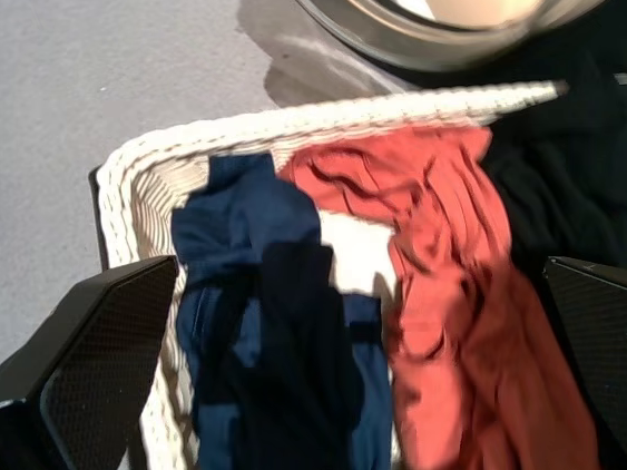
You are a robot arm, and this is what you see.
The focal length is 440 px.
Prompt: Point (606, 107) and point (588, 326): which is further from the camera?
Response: Point (606, 107)

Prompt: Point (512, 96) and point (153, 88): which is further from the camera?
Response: Point (153, 88)

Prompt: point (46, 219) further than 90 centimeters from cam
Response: No

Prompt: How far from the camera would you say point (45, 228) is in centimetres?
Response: 53.9 centimeters

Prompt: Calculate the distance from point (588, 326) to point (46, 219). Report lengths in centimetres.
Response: 59.9 centimeters

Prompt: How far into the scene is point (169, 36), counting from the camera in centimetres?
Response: 61.9 centimeters

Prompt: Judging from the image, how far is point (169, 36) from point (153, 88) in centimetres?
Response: 8.9 centimeters

